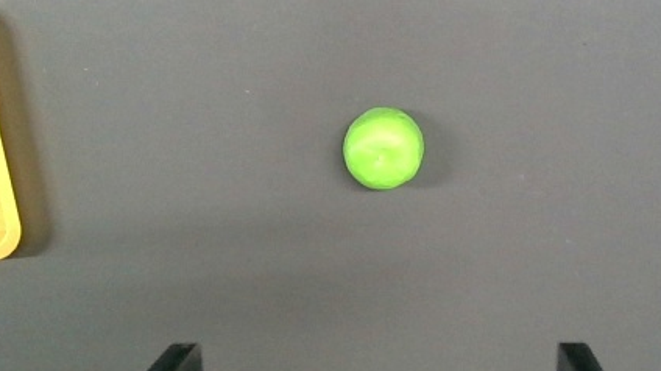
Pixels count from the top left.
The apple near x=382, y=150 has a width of 8 cm.
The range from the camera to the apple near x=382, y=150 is 55 cm.
